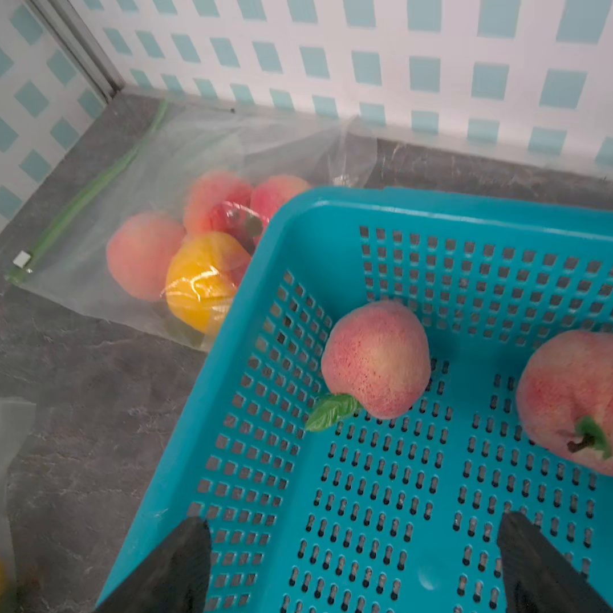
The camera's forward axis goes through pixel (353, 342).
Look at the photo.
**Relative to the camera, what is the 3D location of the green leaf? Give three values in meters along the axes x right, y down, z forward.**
(-0.013, 0.050, 0.263)

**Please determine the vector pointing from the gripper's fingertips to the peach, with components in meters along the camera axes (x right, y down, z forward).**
(0.014, -0.037, 0.130)

